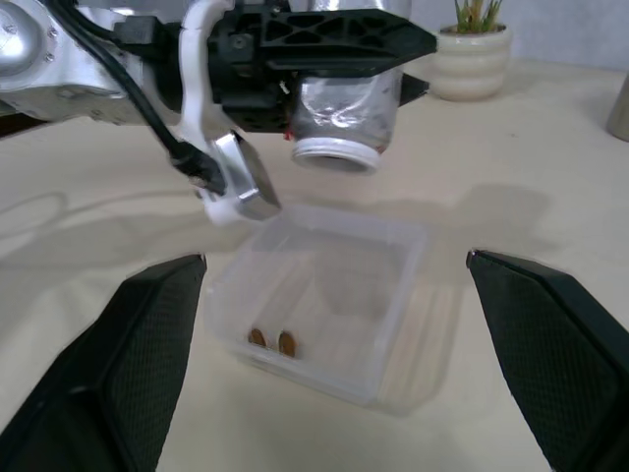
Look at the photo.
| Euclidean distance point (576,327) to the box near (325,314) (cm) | 19.5 |
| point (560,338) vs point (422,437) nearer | point (560,338) |
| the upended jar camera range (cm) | 16.3 |
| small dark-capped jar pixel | Not in view |
